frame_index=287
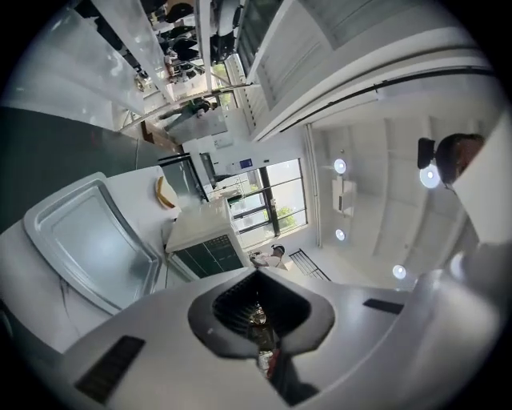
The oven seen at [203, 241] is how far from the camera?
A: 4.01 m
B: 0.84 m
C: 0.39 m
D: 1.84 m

C: 0.39 m

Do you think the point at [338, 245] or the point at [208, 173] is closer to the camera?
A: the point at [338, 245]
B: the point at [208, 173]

B: the point at [208, 173]

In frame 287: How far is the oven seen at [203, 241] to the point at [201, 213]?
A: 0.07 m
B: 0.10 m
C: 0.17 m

C: 0.17 m

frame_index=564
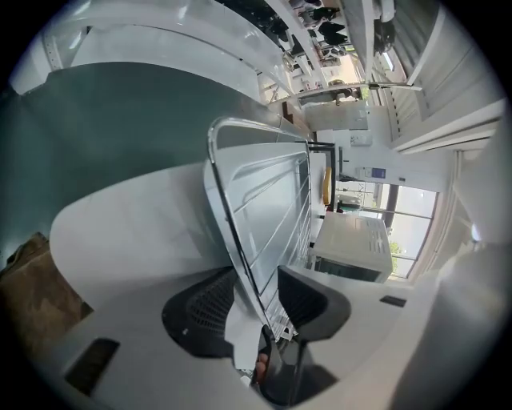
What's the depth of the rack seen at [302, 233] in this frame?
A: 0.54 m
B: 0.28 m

B: 0.28 m

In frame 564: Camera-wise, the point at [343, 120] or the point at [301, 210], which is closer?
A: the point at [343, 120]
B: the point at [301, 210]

B: the point at [301, 210]

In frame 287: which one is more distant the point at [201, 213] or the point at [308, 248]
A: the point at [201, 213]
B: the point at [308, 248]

B: the point at [308, 248]

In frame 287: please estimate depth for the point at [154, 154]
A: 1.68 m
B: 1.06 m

A: 1.68 m

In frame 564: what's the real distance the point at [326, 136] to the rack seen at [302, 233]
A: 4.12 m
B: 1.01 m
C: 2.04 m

A: 4.12 m

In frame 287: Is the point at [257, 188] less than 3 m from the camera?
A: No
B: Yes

A: No

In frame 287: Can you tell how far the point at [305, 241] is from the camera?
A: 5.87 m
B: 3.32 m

A: 5.87 m

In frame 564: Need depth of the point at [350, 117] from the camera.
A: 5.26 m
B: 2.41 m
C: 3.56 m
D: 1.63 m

B: 2.41 m

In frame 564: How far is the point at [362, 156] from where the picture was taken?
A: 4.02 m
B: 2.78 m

B: 2.78 m

